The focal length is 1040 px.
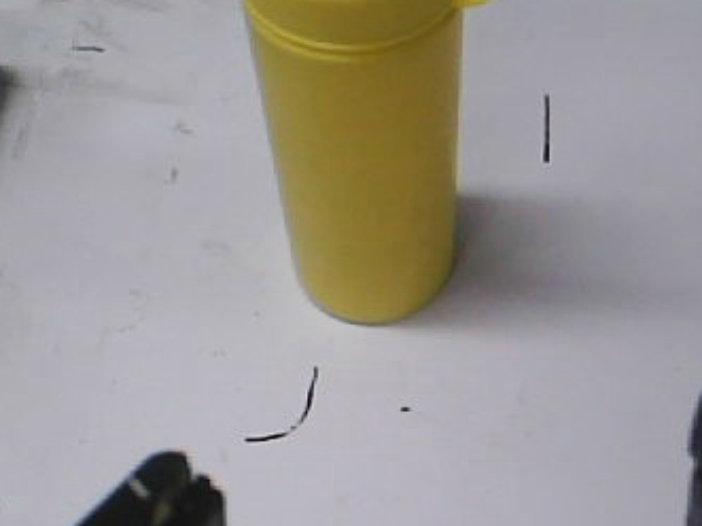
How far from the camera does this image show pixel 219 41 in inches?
18.75

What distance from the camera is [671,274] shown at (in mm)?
394

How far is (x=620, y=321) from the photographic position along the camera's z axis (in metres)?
0.384

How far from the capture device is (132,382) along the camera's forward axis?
382mm

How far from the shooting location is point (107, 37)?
48.1 cm

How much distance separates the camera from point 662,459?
353mm

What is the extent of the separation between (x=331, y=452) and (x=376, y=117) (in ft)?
0.420

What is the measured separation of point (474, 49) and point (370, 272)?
153 millimetres

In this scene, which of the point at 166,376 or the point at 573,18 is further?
the point at 573,18

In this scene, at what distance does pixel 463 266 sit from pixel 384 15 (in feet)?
0.512

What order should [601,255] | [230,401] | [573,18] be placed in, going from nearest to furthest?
[230,401], [601,255], [573,18]

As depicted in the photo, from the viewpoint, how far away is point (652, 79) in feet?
1.476

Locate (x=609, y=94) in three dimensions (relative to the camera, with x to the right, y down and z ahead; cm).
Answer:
(11.3, -7.3, 44.6)

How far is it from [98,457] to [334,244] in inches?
4.28

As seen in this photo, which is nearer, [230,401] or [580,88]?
[230,401]

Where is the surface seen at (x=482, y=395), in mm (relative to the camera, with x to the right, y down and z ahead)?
(47, 47, 371)

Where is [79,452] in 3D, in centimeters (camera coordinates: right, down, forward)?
(-9.2, 6.5, 36.8)

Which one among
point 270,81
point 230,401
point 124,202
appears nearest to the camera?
point 270,81

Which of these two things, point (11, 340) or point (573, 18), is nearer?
point (11, 340)

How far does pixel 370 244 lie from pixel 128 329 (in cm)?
10.5

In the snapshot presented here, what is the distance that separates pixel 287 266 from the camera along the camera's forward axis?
406 mm

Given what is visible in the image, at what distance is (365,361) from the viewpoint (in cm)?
38.1

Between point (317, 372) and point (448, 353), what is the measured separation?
1.90 inches
